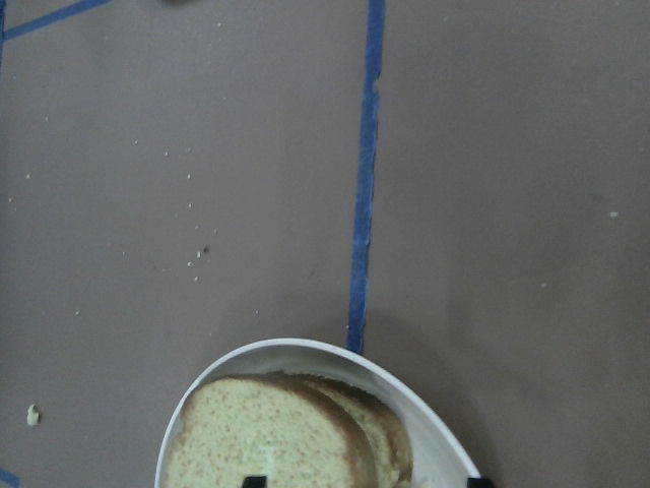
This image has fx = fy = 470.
Question: camera to pixel (245,400) distance pls
[inches]
Answer: roughly 8.8 inches

Question: Estimate the camera's range to pixel (330,324). [inches]
Answer: roughly 9.9 inches

Question: Tell me the distance between the camera and pixel (362,423). [inches]
Answer: roughly 8.2 inches

Question: Kindly provide the distance between pixel (394,401) and pixel (394,261). [inches]
Answer: roughly 2.6 inches

Question: I'd like the distance from the camera to pixel (354,384). [inches]
Answer: roughly 8.9 inches

Question: Depth to pixel (315,431), please. [inches]
Answer: roughly 8.0 inches

Question: Say the depth of pixel (394,401). [inches]
Answer: roughly 8.5 inches

Question: How far into the scene is pixel (394,261), counting from the camera, in inches?
Answer: roughly 9.3 inches

